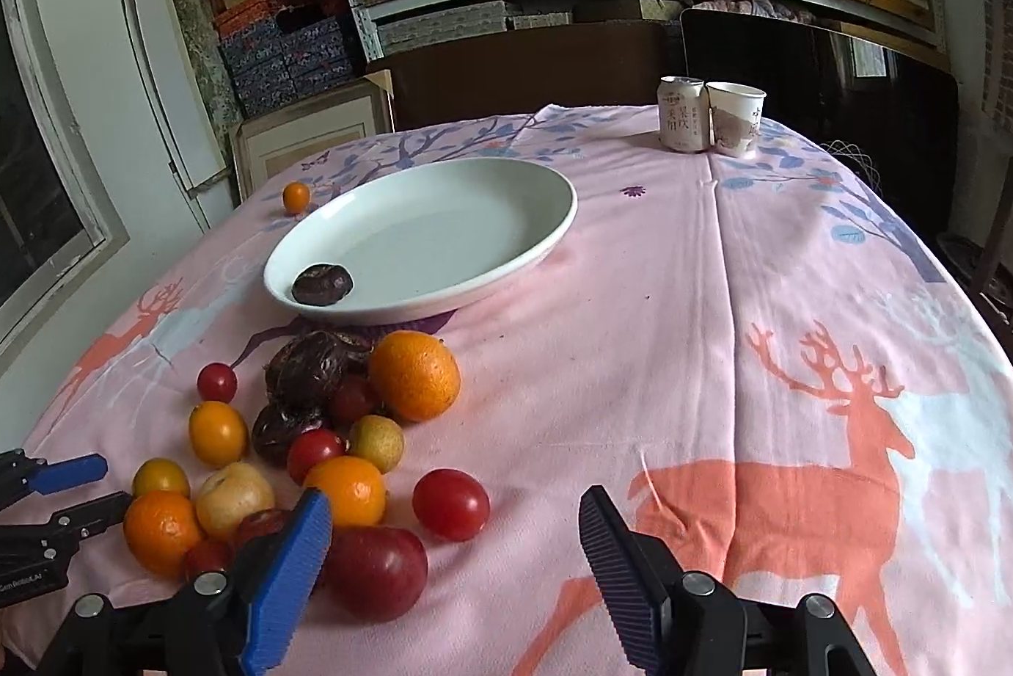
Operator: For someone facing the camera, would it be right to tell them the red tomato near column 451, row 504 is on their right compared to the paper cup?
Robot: yes
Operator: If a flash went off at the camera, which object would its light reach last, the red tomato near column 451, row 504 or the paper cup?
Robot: the paper cup
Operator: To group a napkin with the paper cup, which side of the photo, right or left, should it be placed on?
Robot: right
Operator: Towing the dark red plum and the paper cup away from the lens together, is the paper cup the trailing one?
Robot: no
